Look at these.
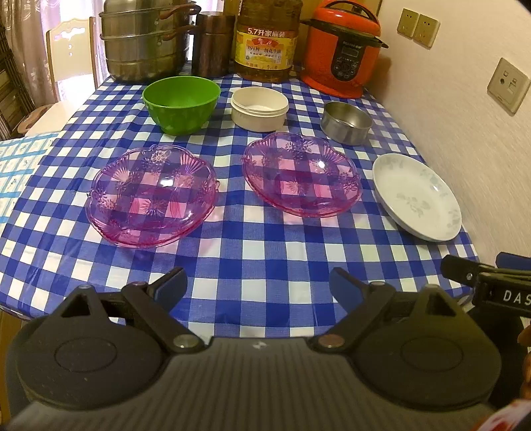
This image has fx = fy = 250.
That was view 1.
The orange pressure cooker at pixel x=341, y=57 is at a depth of 516 mm.
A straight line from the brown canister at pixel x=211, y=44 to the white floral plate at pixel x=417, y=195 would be 620 mm long.
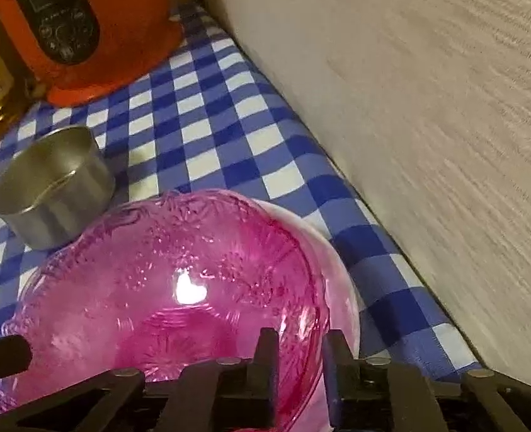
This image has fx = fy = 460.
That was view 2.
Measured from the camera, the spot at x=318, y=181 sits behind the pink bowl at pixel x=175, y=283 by 53 mm.
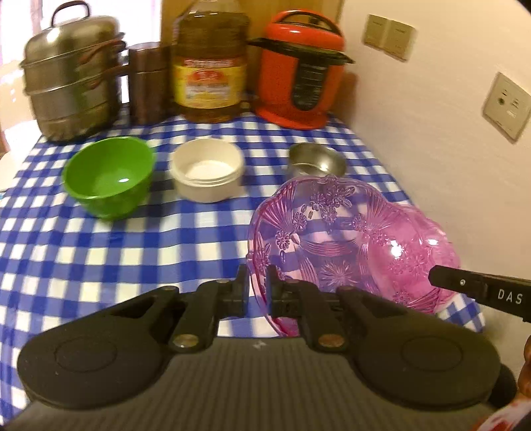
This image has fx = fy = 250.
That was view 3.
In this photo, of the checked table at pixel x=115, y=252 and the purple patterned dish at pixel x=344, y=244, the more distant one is the checked table.
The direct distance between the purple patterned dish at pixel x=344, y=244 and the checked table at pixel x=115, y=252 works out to 289 mm.
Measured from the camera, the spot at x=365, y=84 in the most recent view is 540 mm away.
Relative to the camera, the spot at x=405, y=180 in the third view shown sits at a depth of 477 mm.
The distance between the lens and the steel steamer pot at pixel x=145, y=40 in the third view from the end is 443 mm.
